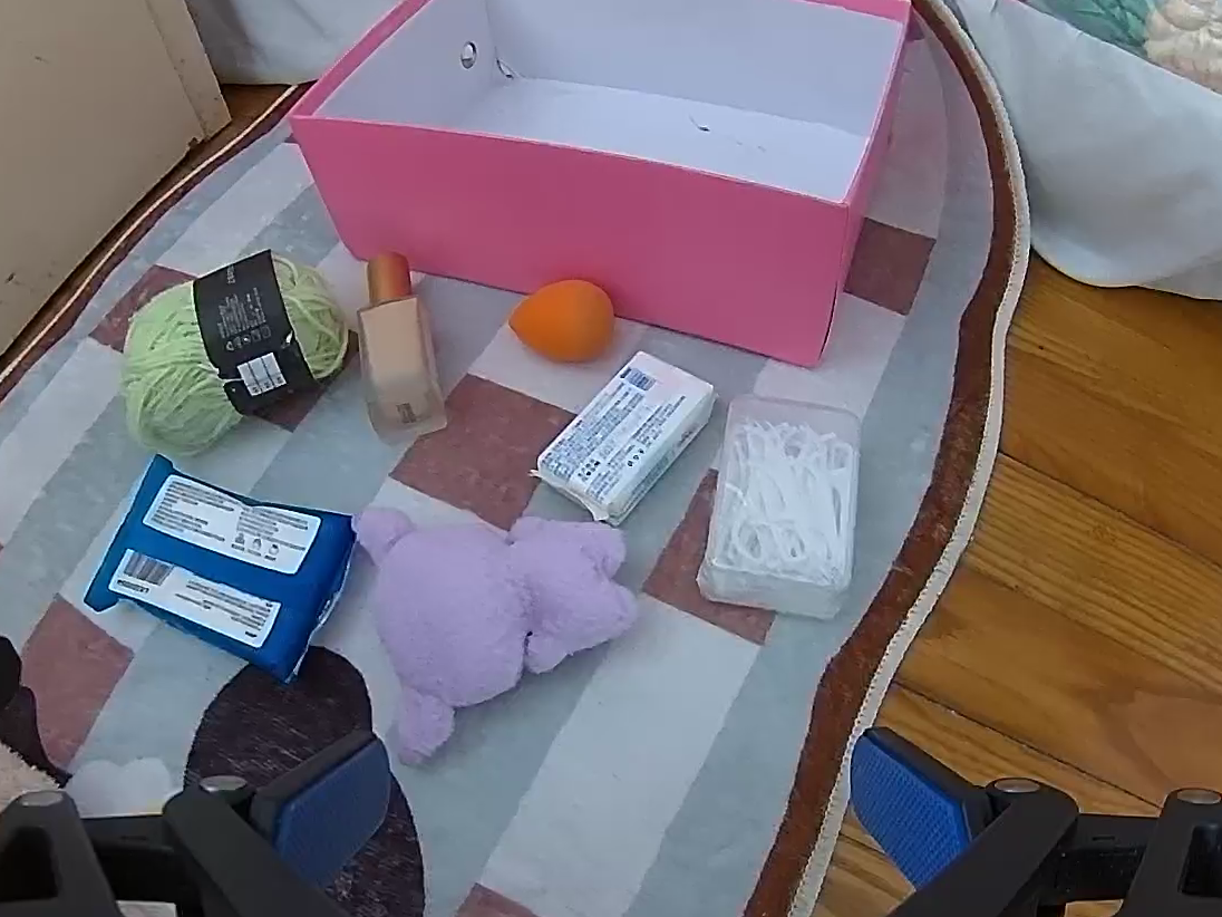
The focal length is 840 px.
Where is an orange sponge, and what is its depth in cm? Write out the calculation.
Location: (565, 320)
Opposite edges: (507, 321), (614, 321)
Size in pixels = 614 - 507 = 107 px
True size: about 5.1 cm
Distance = focal length * true size / size in pixels = 840 * 5.1 / 107 = 40.0 cm
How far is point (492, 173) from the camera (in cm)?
36.8
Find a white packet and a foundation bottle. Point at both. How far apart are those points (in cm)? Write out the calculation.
White packet: pixel (629, 435), depth: about 36.1 cm
Foundation bottle: pixel (399, 350), depth: about 37.2 cm
Gap across the image: about 11.4 cm
Depth gap = 37.2 - 36.1 = 1.1 cm
Straight-line distance = sqrt(gap across the image^2 + depth gap^2) = sqrt(11.4^2 + 1.1^2) = 11.5 cm
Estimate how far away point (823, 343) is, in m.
0.394
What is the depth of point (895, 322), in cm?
42.5
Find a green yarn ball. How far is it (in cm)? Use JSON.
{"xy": [221, 356], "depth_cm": 34.1}
